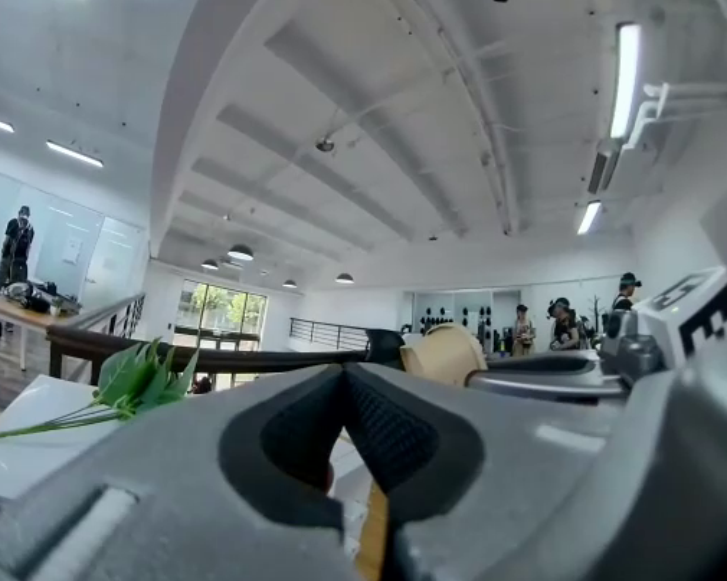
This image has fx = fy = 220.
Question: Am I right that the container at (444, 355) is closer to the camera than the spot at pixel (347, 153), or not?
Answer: Yes.

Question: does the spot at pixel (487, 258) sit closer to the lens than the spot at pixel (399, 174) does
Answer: No.

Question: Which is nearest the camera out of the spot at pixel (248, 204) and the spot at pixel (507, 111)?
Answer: The spot at pixel (507, 111).

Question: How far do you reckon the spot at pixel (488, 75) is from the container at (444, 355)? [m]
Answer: 2.61m.

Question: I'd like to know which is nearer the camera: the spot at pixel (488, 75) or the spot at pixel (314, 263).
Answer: The spot at pixel (488, 75).

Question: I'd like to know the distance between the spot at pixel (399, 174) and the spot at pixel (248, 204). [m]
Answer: 3.19m.

